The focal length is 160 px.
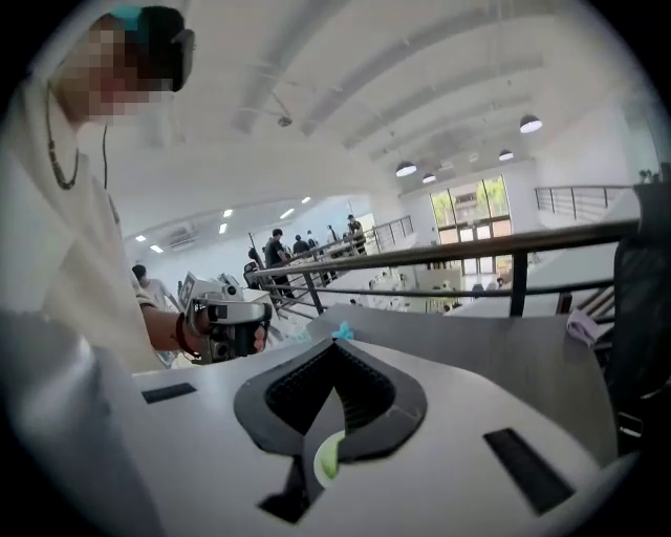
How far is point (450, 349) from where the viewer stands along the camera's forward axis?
1.279 ft

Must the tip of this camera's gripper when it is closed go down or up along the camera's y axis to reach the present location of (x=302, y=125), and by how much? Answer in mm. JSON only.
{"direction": "up", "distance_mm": 2927}

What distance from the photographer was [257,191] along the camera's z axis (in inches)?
102.15

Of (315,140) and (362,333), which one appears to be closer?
(362,333)

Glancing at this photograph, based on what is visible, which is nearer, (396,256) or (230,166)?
(396,256)

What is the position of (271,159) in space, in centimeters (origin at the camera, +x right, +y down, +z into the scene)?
(-124.8, -201.4, 260.1)

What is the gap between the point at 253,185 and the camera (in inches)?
98.54

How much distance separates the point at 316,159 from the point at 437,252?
3.76 metres

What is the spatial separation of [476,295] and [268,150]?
3.56 metres

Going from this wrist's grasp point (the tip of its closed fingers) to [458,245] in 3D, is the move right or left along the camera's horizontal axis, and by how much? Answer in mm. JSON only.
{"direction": "right", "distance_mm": 450}

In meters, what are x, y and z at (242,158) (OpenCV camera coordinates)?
(-1.625, -1.845, 2.228)

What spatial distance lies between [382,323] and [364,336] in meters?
0.10

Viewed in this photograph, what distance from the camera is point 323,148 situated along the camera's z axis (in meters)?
3.35

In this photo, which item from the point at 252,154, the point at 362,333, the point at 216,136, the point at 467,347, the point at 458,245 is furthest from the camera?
the point at 252,154

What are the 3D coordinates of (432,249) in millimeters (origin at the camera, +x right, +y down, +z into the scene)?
(375, -61, 561)

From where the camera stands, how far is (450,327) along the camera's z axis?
473 millimetres

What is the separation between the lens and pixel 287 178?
2.96 m

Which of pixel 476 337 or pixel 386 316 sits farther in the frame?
pixel 386 316

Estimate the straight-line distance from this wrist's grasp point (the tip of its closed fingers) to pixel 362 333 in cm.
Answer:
59.3

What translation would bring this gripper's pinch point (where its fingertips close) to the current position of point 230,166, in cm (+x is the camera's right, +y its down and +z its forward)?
(-177.2, -171.0, 201.6)

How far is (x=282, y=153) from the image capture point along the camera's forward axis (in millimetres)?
2722

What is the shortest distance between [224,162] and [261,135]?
88.2 cm

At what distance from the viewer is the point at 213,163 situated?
191.0cm

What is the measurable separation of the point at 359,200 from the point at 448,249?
498.1cm

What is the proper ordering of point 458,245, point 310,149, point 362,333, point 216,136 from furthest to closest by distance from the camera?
1. point 310,149
2. point 216,136
3. point 362,333
4. point 458,245

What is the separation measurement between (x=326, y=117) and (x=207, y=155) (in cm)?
239.2

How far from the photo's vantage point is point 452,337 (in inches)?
16.96
